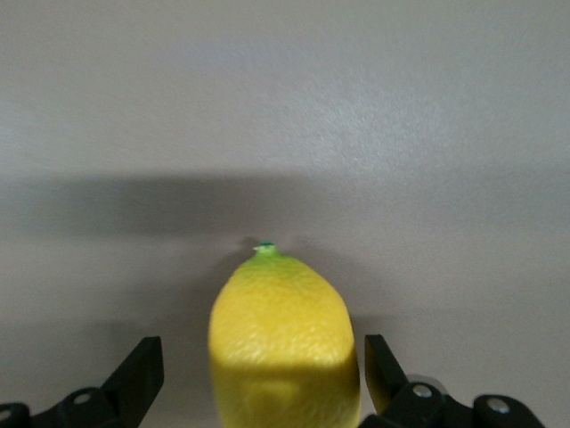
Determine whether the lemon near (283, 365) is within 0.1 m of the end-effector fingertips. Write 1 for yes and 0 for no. 1
